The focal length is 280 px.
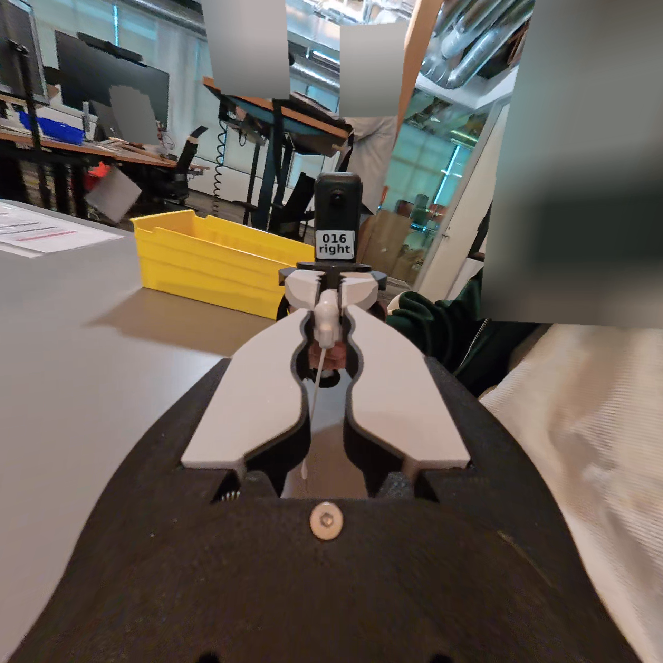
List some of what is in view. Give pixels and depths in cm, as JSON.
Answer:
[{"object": "grey table", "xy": [71, 358], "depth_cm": 27.1}]

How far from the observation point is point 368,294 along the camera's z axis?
0.179 meters

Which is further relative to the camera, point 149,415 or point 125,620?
point 149,415

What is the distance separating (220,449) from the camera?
0.217 feet

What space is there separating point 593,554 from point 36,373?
0.449 m

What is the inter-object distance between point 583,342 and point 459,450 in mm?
241

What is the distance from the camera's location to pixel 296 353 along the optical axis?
96 millimetres

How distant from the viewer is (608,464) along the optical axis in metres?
0.184

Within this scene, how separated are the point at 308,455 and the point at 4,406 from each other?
0.239m

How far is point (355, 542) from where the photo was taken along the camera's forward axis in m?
0.047

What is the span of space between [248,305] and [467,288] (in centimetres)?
33.8

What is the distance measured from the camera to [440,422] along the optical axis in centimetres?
7.2

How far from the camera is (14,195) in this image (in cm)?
211.0

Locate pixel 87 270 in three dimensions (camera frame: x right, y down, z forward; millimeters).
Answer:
(-380, -96, 434)

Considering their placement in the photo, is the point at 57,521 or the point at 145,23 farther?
the point at 145,23

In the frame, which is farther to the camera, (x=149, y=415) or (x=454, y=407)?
(x=149, y=415)

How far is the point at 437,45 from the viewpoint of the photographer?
123.41 inches

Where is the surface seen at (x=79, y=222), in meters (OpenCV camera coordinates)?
(-0.546, -0.236, 0.604)
